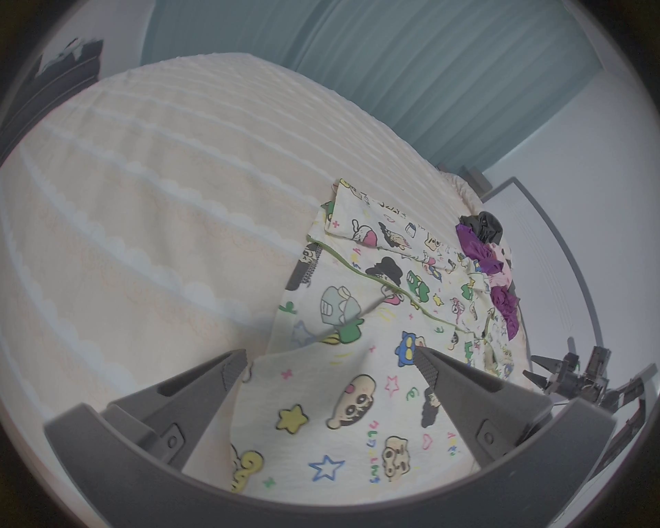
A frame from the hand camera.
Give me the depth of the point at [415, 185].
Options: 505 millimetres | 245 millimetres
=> 505 millimetres
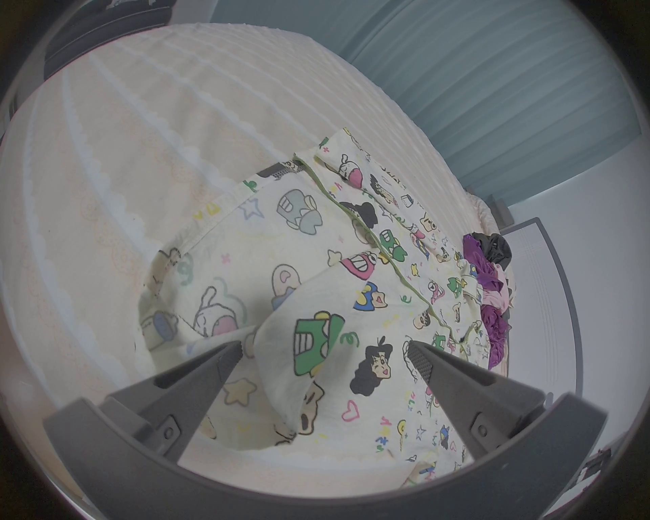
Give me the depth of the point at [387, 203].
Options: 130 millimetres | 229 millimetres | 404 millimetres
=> 229 millimetres
